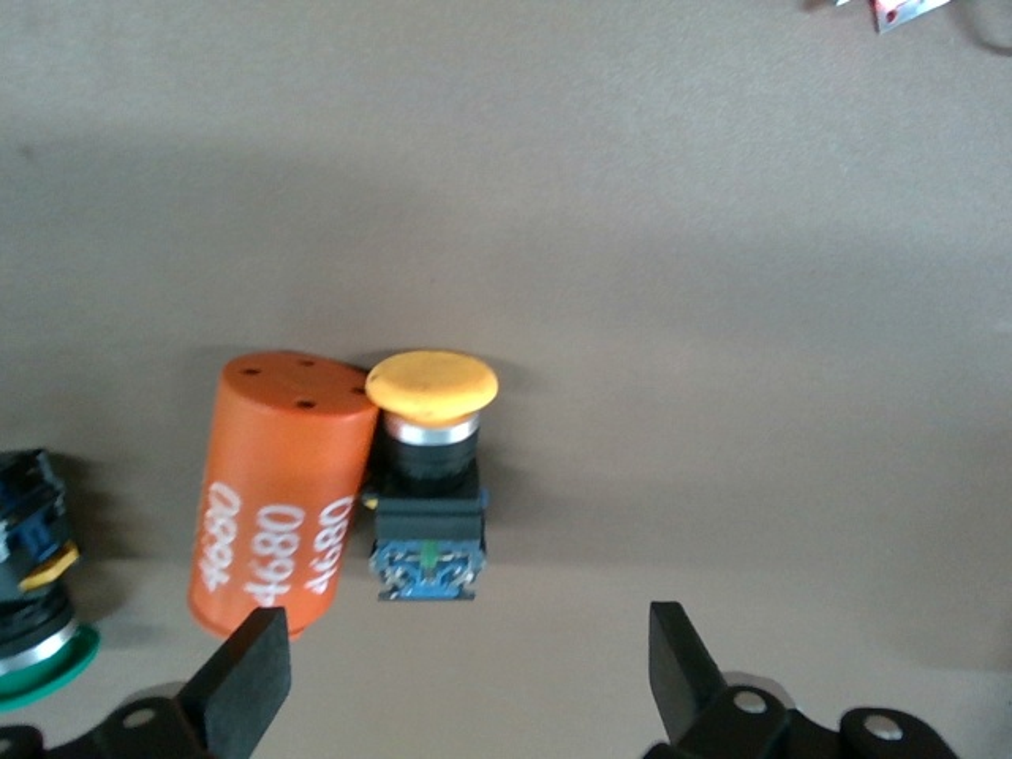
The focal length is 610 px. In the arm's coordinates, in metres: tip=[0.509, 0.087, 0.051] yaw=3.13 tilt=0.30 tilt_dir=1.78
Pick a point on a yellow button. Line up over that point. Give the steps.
Yellow button: at (429, 475)
Where the gripper would land: (471, 542)
Gap right in the picture: about -0.011 m
Gap up in the picture: about 0.025 m
Picture right, in the arm's axes = (cos(yaw), sin(yaw)) = (cos(3.13), sin(3.13)) = (-1.000, 0.012)
Picture up, in the arm's axes = (-sin(yaw), cos(yaw)) = (-0.012, -1.000)
Move = gap right * picture right + gap up * picture up = -0.011 * (-1.000, 0.012) + 0.025 * (-0.012, -1.000) = (0.011, -0.025) m
Goal = tip + move = (0.509, 0.087) + (0.011, -0.025) = (0.520, 0.062) m
Distance to move = sqrt(0.011^2 + (-0.025)^2) = 0.027 m
Lined up to begin with (within 0.02 m)? 0.027 >= 0.02, so no
